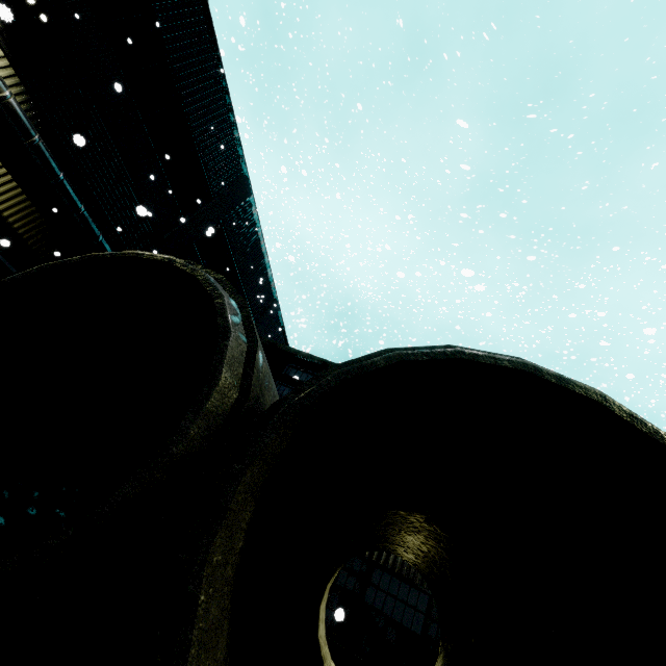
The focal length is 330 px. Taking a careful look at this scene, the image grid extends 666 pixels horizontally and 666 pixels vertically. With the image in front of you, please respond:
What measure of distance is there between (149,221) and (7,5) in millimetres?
5721

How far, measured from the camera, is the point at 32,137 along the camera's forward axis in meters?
7.37

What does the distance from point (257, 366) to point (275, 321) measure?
2149 cm

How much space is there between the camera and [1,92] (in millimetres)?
6723

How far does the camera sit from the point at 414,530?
4.02 meters

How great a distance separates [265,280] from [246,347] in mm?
19192

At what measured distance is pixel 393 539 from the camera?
473cm

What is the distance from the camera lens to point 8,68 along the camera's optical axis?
773cm

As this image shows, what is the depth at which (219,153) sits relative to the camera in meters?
14.1

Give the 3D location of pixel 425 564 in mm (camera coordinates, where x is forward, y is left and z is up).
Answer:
(4820, -1333, -3352)

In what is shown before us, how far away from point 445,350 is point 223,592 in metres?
1.30

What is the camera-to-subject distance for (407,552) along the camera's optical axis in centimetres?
502

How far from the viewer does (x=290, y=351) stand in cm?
1065

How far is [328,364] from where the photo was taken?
10.2 m

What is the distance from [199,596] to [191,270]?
1.65m

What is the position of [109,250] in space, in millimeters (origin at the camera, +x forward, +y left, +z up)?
(9672, 6483, 2403)

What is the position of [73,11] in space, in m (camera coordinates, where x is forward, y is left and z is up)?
(8.48, 6.61, 8.17)

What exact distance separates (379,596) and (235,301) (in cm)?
743
